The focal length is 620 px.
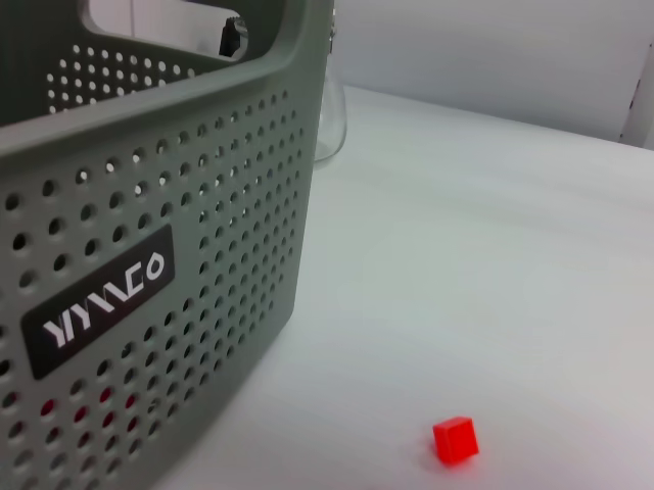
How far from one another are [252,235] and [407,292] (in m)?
0.167

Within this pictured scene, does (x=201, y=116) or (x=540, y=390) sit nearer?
(x=201, y=116)

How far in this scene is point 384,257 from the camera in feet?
1.421

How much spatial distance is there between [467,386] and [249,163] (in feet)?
0.553

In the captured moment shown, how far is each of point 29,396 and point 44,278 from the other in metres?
0.033

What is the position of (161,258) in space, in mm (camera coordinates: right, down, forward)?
(-50, 3, 198)

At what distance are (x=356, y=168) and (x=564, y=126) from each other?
0.352m

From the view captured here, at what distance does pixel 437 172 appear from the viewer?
0.592 metres

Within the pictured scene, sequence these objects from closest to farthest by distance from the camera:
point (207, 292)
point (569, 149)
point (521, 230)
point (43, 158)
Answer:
point (43, 158) < point (207, 292) < point (521, 230) < point (569, 149)

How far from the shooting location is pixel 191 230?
209 millimetres

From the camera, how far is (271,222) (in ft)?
0.890

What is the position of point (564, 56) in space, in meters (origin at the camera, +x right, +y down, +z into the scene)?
(0.294, -0.232, 0.755)

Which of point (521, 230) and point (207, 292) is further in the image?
point (521, 230)

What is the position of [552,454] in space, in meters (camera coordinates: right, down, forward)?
(0.105, 0.093, 0.284)

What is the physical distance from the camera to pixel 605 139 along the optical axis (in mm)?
777

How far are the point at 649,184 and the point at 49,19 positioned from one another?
1.792ft

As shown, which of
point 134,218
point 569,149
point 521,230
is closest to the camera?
point 134,218

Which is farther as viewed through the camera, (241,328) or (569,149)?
(569,149)

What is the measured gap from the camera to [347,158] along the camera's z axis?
0.603 meters

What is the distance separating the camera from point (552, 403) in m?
0.315

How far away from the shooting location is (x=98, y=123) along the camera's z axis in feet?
0.483

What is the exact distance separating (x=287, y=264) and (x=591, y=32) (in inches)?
23.65

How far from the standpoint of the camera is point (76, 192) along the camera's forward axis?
0.157 meters
